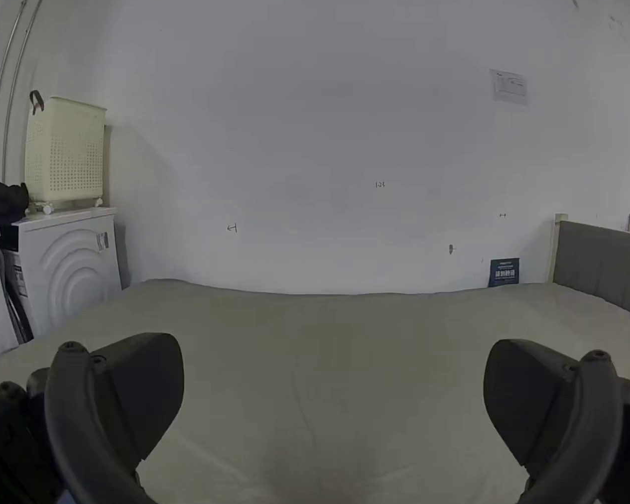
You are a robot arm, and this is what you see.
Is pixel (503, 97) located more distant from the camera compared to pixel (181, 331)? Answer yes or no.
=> Yes
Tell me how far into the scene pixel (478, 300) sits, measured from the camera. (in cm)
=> 102.2
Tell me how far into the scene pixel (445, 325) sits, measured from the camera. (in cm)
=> 84.7
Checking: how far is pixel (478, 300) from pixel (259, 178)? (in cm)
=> 105.0
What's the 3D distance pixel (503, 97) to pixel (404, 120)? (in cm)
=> 54.8
